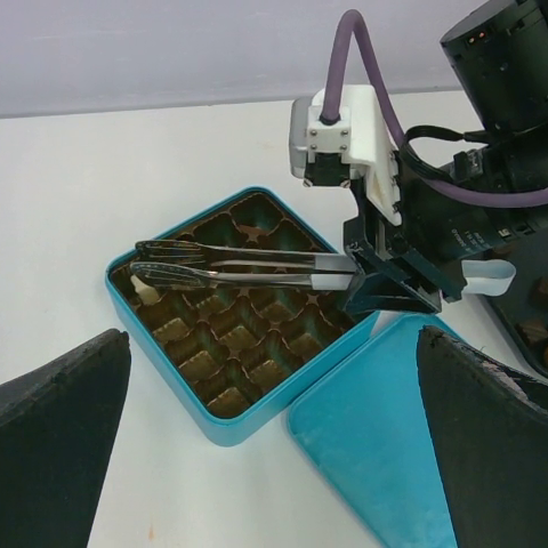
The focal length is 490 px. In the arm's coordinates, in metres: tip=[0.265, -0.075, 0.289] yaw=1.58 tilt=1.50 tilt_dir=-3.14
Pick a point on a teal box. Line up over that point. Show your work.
Teal box: at (241, 345)
Going straight down, the gripper lands at: (257, 512)
Offset right in the picture ~ -0.016 m
Offset up in the picture ~ 0.137 m
Picture right, in the arm's axes = (cos(yaw), sin(yaw)) = (cos(1.58), sin(1.58)) = (-0.009, 1.000)
Picture up, in the arm's axes = (-sin(yaw), cos(yaw)) = (-1.000, -0.009)
Move = offset right * picture right + offset up * picture up = -0.016 * (-0.009, 1.000) + 0.137 * (-1.000, -0.009) = (-0.137, -0.017) m
Goal = tip + move = (0.265, -0.075) + (-0.137, -0.017) = (0.128, -0.092) m
Distance to move = sqrt((-0.137)**2 + (-0.017)**2) = 0.138 m
Lined up already (within 0.02 m)? 0.138 >= 0.02, so no
